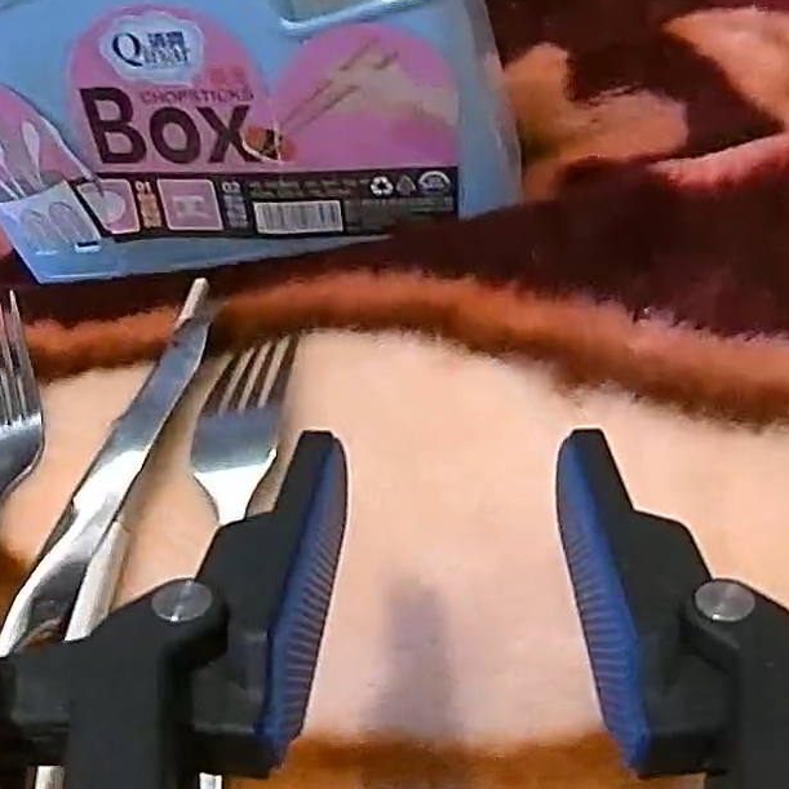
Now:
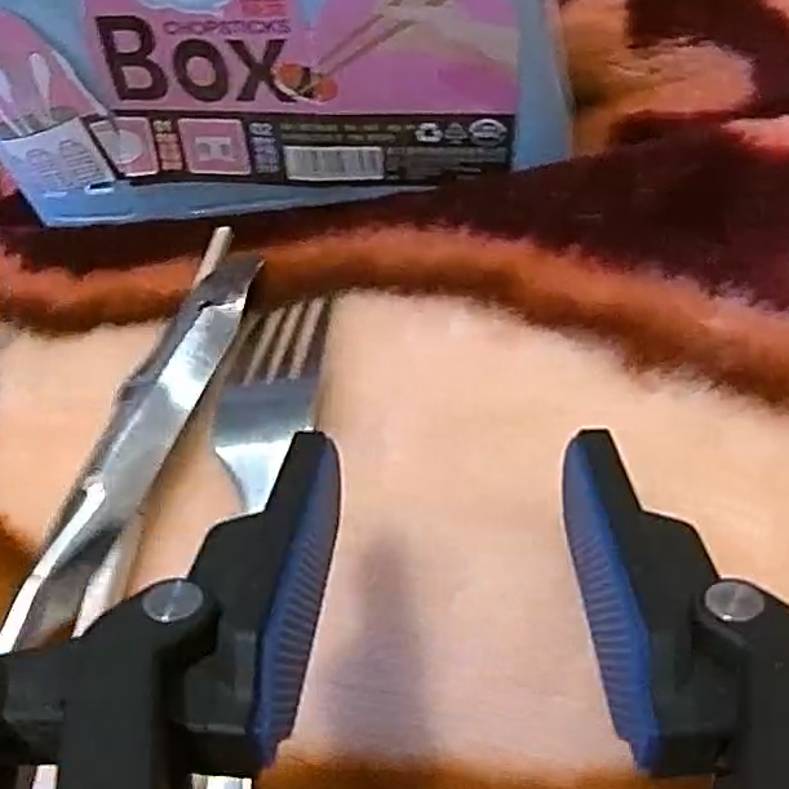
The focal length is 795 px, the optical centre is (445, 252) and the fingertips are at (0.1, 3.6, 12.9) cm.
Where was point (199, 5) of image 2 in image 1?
[171, 76]
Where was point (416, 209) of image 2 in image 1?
[372, 256]
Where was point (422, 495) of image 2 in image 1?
[386, 508]
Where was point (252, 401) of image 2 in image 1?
[226, 430]
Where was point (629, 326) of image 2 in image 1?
[560, 349]
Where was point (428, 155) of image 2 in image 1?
[381, 206]
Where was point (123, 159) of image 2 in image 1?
[108, 218]
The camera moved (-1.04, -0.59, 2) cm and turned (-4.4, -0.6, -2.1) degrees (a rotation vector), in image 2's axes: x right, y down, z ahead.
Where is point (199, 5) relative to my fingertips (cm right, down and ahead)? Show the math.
In image 1: (171, 76)
Lens distortion: too large to triangulate
Estimated depth ≈ 17.9 cm
Right of the camera ≈ -5.9 cm
Down from the camera ≈ -6.0 cm
Offset = (right, down, depth) - fingertips = (-5.9, -6.0, 17.9) - (0.1, 3.6, 12.9) = (-6.0, -9.6, 5.0) cm
Between the fingers? no
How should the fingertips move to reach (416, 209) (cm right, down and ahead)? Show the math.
In image 1: (372, 256)
Lens distortion: small
With the camera's turn undone = (372, 256) rotated by (4.4, 0.6, 2.1) degrees = (381, 192)
Disparity in x = 381 - 416 = -35 px
Pixels from centre = 381 - 445 = -64 px
Depth = (focal length × move right - pixels from centre × move ahead) / disparity = (795 × (-1.04) - (-64) × 2) / (-35) = (-826.8 - (-128)) / (-35) = -698.8 / (-35) = 20.0 cm
Right of the camera = (x - centre x) × depth / focal length = (416 - 445) × 20.0 / 795 = -0.7 cm
Down from the camera = (y - centre y) × depth / focal length = (209 - 252) × 20.0 / 795 = -1.1 cm
Offset = (right, down, depth) - fingertips = (-0.7, -1.1, 20.0) - (0.1, 3.6, 12.9) = (-0.8, -4.7, 7.1) cm
Between the fingers? no
